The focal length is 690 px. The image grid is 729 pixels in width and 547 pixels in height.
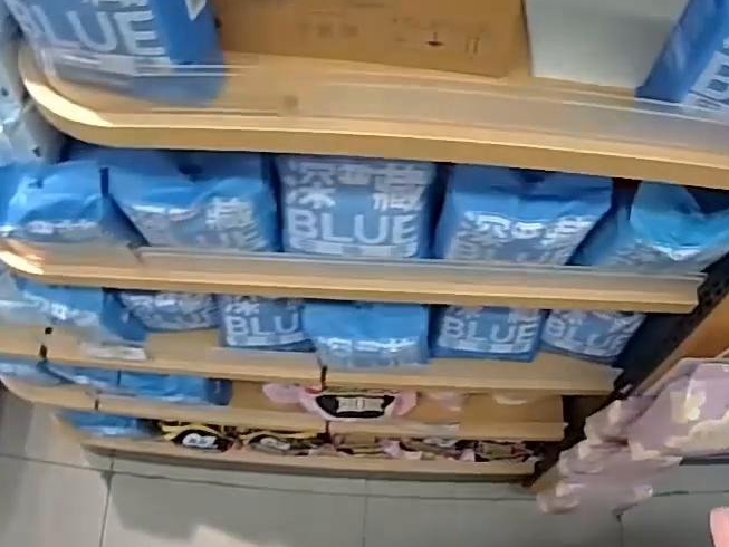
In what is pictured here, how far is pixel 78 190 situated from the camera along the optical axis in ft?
1.860

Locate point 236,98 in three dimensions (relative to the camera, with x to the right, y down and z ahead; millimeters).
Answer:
(-86, -119, 450)

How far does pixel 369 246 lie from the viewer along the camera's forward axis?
66.1cm

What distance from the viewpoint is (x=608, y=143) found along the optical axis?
1.581 feet

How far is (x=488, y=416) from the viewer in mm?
1212

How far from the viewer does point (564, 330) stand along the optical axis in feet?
2.918

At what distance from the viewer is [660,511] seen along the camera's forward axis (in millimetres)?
1543

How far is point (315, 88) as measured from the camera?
44.2cm

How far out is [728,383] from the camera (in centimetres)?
65.7

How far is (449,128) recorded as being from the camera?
48.9cm
